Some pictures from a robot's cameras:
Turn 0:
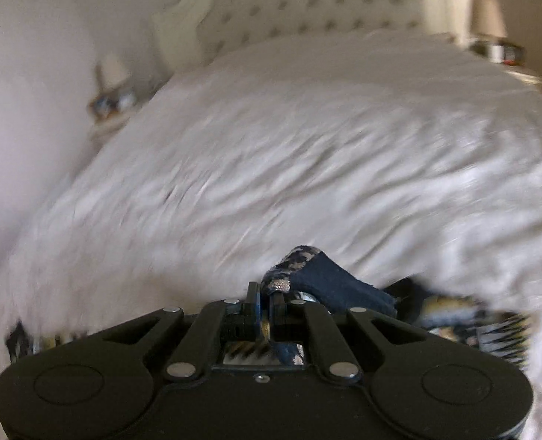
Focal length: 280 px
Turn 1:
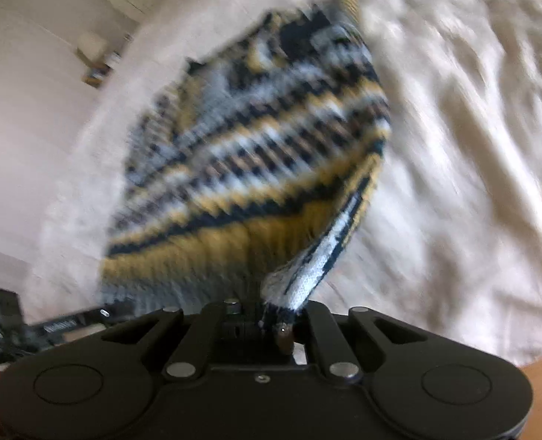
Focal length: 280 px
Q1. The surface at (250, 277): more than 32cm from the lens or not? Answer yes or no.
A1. No

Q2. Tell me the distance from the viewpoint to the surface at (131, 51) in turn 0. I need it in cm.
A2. Around 137.9cm.

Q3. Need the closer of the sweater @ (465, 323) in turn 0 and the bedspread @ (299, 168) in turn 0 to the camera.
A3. The sweater, it seems.

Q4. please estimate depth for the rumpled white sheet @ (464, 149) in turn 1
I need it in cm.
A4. Around 15.1cm.

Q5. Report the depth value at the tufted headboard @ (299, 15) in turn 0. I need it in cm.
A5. The tufted headboard @ (299, 15) in turn 0 sits about 117.2cm away.

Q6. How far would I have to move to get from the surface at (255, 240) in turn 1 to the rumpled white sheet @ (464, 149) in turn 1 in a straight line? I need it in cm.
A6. 17.6cm

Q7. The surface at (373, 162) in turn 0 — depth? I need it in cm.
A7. Its depth is about 46.4cm.

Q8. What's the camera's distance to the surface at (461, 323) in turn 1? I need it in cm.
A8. It's roughly 13.1cm from the lens.

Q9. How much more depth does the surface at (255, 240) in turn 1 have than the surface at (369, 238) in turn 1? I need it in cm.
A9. Approximately 4.3cm.

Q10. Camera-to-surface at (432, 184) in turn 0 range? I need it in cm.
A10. It's roughly 39.4cm from the lens.

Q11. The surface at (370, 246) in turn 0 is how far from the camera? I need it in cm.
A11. It's about 34.7cm away.

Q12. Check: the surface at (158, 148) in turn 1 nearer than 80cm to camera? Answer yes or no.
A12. Yes

